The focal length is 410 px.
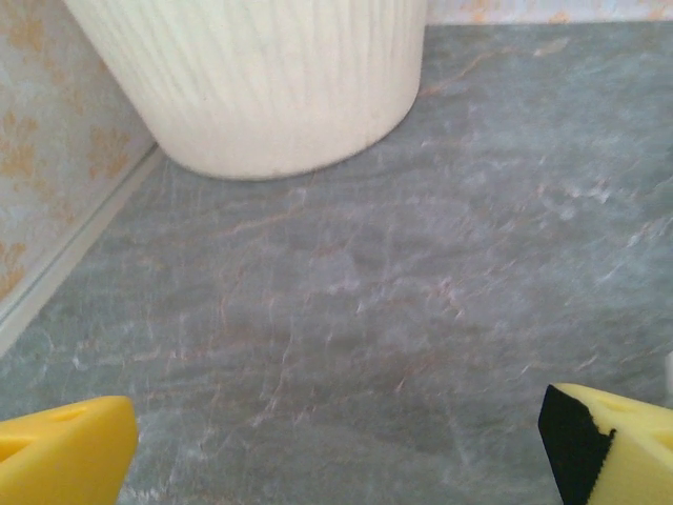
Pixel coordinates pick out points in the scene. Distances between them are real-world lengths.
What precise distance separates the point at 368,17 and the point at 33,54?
254 millimetres

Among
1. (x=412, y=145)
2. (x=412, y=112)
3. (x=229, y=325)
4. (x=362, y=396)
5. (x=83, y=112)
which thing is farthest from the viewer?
(x=83, y=112)

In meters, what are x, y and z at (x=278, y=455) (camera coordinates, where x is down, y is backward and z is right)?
(0.083, -0.169, -0.022)

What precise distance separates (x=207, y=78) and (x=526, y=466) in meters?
0.234

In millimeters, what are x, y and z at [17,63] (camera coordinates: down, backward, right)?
(-136, -293, -224)

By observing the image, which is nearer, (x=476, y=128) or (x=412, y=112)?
(x=476, y=128)

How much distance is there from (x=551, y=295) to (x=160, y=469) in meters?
0.192

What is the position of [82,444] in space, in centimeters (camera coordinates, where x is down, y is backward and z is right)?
(3.5, -7.6, -4.6)

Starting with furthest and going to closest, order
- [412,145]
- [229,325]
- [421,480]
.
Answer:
1. [412,145]
2. [229,325]
3. [421,480]

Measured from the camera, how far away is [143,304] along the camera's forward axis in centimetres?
22.9

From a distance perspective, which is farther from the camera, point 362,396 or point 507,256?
point 507,256

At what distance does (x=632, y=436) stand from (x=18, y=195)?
1.241ft

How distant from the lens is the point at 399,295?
208 millimetres

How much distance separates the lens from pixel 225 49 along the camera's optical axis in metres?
0.209

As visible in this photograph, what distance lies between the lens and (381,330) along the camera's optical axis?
7.77 inches

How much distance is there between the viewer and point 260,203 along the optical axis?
0.874 ft

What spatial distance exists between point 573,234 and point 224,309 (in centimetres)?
18.8

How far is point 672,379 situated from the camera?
0.536ft

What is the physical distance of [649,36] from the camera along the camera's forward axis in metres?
0.323

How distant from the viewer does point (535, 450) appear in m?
0.156

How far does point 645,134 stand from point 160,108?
0.300 metres

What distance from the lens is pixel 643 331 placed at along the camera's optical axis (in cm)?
17.8

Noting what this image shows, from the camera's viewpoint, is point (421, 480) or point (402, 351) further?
point (402, 351)
